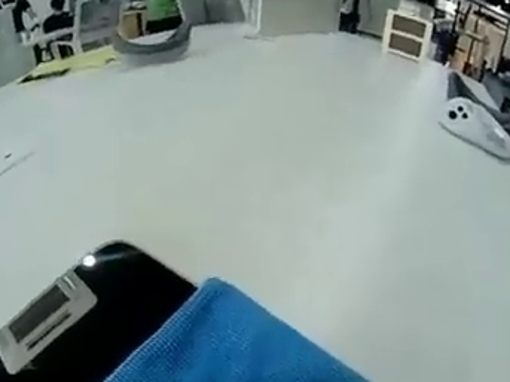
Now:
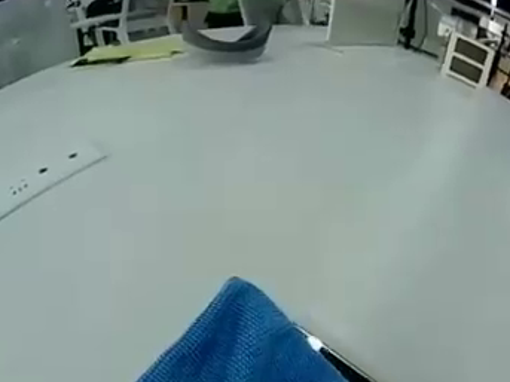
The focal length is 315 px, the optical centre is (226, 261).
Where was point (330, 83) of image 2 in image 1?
[246, 69]
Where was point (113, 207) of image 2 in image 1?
[32, 190]
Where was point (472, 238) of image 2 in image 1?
[357, 178]
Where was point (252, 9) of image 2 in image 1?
[190, 11]
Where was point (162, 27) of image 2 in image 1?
[115, 36]
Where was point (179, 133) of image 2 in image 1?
[93, 128]
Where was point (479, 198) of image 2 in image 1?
[378, 146]
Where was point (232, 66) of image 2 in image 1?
[160, 65]
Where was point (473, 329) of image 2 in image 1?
[342, 252]
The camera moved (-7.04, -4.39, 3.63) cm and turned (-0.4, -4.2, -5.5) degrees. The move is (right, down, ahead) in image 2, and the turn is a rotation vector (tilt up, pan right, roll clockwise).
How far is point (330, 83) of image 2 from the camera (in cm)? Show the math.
Same point in image 1: (246, 69)
Lens distortion: too large to triangulate
Depth ≈ 44.7 cm
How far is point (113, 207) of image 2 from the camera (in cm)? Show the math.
Same point in image 1: (32, 190)
Lens distortion: too large to triangulate
Depth ≈ 22.4 cm
